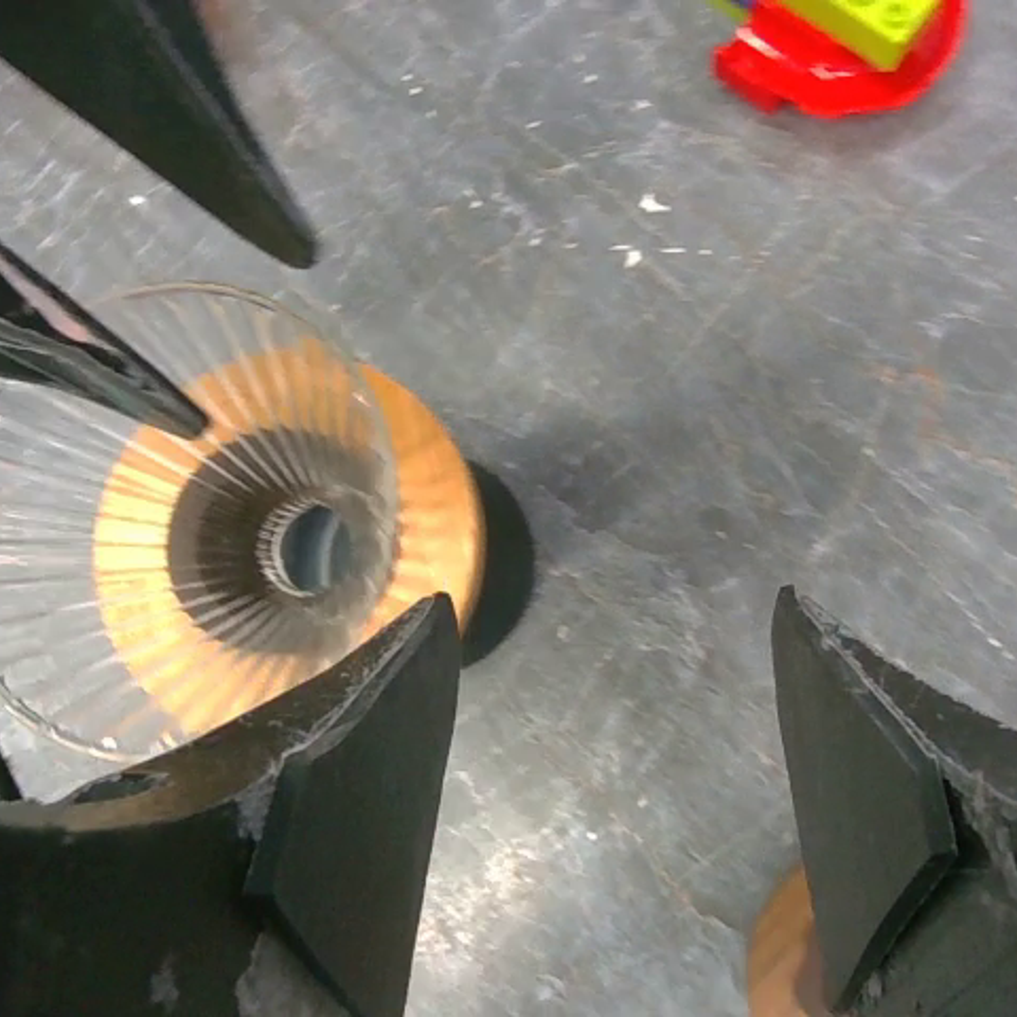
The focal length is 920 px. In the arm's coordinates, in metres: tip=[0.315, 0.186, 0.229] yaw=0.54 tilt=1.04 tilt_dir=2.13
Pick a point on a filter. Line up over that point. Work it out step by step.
Filter: pixel (170, 571)
Spot straight below the gripper: (640, 635)
Offset right in the picture: about -0.116 m
Offset up in the picture: about 0.014 m
Picture right, in the arm's axes = (cos(yaw), sin(yaw)) = (cos(0.54), sin(0.54)) = (0.858, 0.514)
Picture up, in the arm's axes = (-sin(yaw), cos(yaw)) = (-0.514, 0.858)
Move = offset right * picture right + offset up * picture up = -0.116 * (0.858, 0.514) + 0.014 * (-0.514, 0.858) = (-0.107, -0.048) m
Target = tip + move = (0.315, 0.186) + (-0.107, -0.048) = (0.208, 0.138) m
Length of the move = sqrt((-0.107)^2 + (-0.048)^2) = 0.117 m
Lined up before moving (within 0.02 m)? 0.117 >= 0.02, so no
